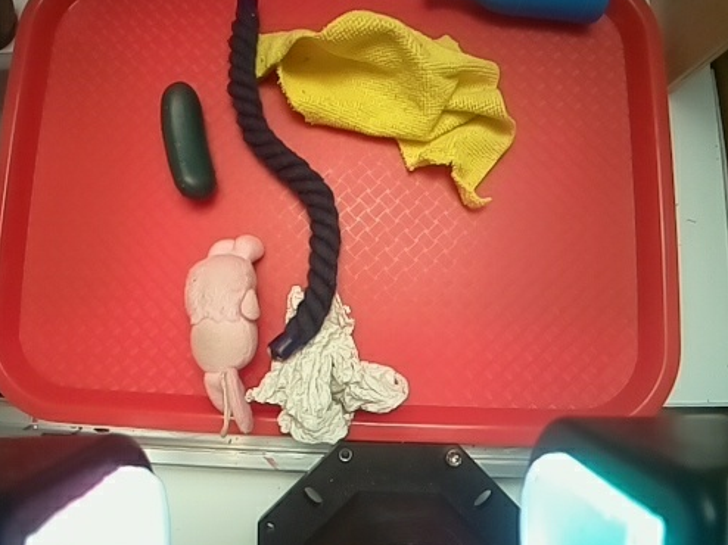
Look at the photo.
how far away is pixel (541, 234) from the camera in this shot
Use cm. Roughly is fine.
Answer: around 30 cm
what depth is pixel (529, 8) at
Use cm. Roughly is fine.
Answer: around 30 cm
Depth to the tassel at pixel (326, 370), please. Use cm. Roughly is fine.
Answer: around 26 cm
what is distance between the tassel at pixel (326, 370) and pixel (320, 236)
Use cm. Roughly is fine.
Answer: around 8 cm
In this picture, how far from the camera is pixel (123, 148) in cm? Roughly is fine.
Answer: around 30 cm
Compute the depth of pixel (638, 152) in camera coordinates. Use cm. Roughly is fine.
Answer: around 31 cm
